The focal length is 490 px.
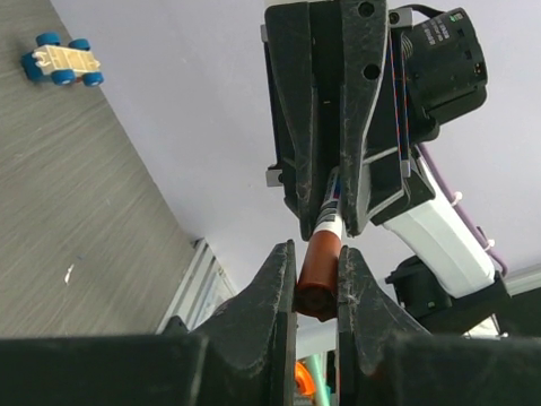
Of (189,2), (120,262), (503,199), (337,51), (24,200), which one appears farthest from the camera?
(503,199)

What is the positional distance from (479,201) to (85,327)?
637 millimetres

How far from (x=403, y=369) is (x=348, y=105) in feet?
0.59

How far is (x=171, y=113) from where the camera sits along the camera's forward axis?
0.84 m

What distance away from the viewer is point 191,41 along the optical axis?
779 mm

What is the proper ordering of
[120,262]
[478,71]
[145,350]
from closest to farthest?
[145,350], [478,71], [120,262]

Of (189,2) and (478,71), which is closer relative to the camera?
(478,71)

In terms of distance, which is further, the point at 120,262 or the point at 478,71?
the point at 120,262

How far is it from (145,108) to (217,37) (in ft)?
0.57

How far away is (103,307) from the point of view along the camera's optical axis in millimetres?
627

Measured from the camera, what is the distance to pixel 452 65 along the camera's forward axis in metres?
0.30

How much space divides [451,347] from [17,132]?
2.119 feet

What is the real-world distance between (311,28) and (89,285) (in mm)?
483

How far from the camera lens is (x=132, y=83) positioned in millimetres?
821

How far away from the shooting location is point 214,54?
785mm

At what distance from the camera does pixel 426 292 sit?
53.7cm

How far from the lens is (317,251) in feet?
0.46

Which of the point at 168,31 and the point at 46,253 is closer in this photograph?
the point at 46,253

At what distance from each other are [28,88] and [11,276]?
9.81 inches

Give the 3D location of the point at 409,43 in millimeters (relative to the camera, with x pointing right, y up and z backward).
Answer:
(89, 102, -303)

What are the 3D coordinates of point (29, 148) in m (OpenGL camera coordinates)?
(-0.281, 0.064, -0.603)

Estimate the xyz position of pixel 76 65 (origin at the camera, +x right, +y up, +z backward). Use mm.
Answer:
(-257, 185, -675)

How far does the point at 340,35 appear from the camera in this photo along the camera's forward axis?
23.9 cm
